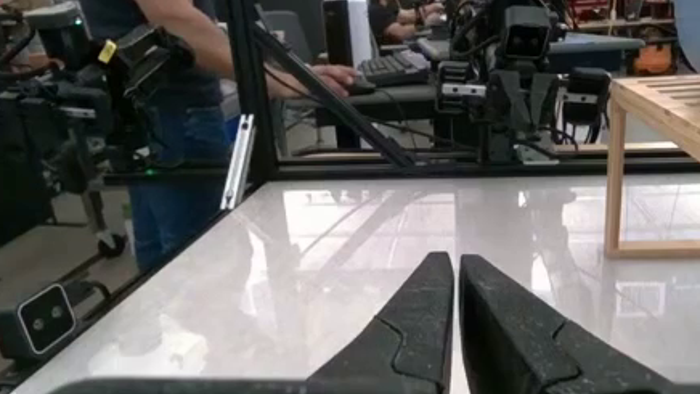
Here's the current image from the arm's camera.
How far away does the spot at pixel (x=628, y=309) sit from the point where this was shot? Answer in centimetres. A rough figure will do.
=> 43
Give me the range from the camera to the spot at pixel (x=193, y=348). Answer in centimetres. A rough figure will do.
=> 46
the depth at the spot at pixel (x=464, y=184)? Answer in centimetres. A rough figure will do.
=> 79
